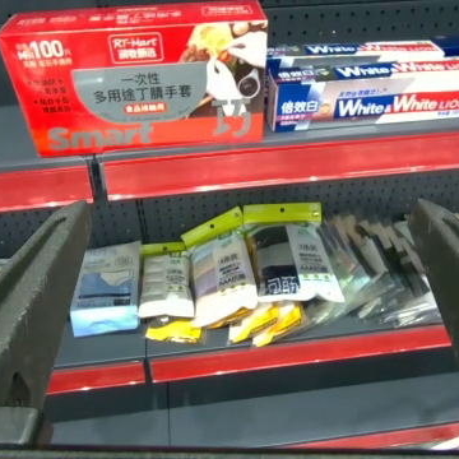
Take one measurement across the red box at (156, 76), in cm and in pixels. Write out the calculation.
True size ~ 22.6 cm
Edges: (15, 86), (264, 69)
Apparent size = sqrt((264 - 15)**2 + (86 - 69)**2) = 250 px
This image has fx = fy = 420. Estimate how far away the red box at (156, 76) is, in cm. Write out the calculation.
Depth = focal length * true size / apparent size = 420 * 22.6 / 250 = 38.0 cm
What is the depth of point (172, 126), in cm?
41.4
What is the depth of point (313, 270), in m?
0.703
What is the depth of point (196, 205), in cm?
83.4
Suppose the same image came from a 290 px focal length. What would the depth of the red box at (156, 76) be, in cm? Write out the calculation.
Depth = focal length * true size / apparent size = 290 * 22.6 / 250 = 26.2 cm
